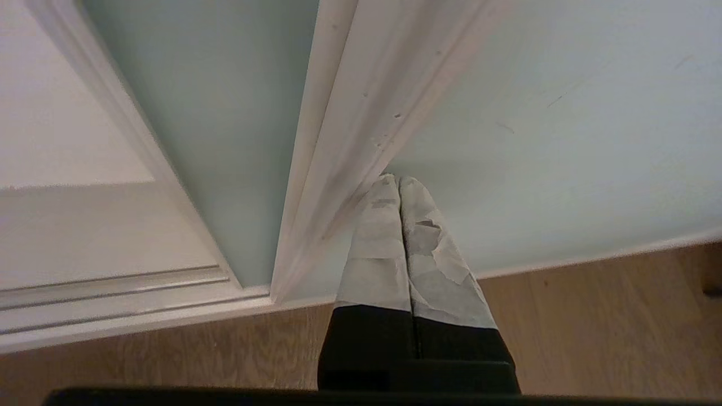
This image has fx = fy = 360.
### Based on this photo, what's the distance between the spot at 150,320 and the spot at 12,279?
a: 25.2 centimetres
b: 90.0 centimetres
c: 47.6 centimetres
a: 25.2 centimetres

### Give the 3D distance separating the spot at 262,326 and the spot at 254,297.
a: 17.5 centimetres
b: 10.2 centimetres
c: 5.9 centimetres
b: 10.2 centimetres

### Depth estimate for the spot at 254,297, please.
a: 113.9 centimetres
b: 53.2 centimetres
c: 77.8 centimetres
c: 77.8 centimetres

